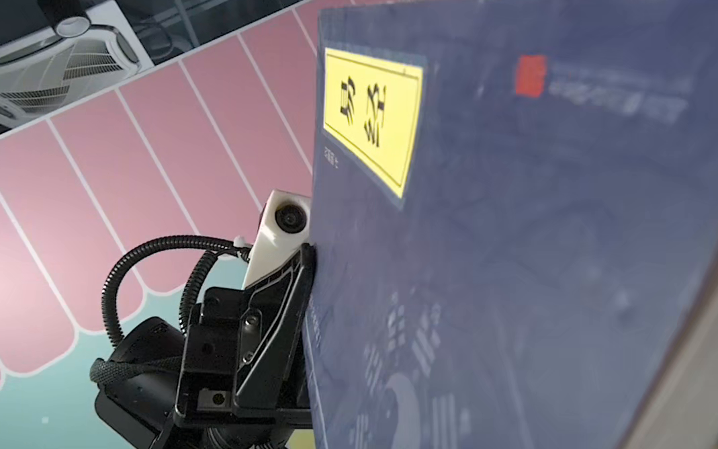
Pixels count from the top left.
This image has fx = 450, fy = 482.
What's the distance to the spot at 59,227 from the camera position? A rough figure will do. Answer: about 0.72 meters
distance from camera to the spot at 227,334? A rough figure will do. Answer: about 0.26 meters
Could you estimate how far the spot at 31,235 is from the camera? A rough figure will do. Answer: about 0.71 meters
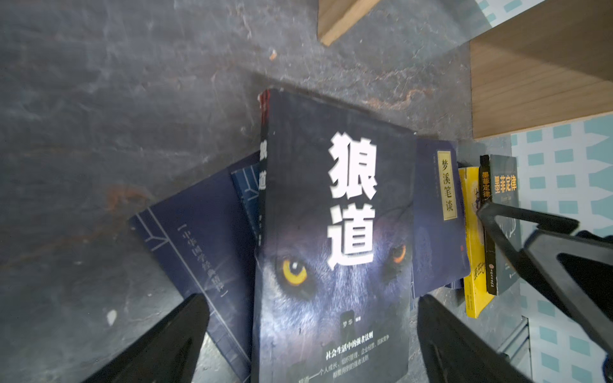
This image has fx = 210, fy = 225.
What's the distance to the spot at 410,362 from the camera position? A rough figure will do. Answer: about 0.26 meters
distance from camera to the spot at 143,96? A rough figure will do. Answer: about 0.12 meters
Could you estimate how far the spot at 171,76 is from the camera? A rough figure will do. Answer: about 0.13 meters
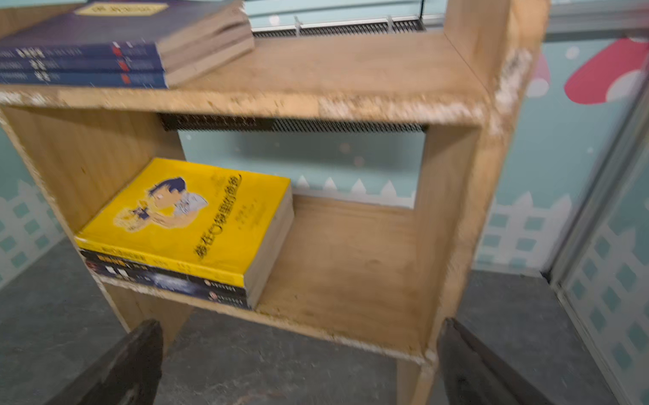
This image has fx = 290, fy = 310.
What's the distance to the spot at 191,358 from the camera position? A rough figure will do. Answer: about 0.48 meters
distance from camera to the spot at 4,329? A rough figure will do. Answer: about 0.51 meters
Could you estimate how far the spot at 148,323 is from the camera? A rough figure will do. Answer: about 0.09 meters
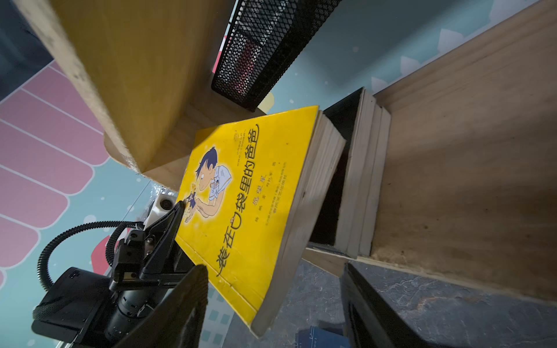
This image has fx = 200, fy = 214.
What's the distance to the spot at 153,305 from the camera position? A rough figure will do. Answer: about 0.26 meters
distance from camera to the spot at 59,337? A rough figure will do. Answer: about 0.25 meters
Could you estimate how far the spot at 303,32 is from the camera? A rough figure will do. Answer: about 0.22 meters
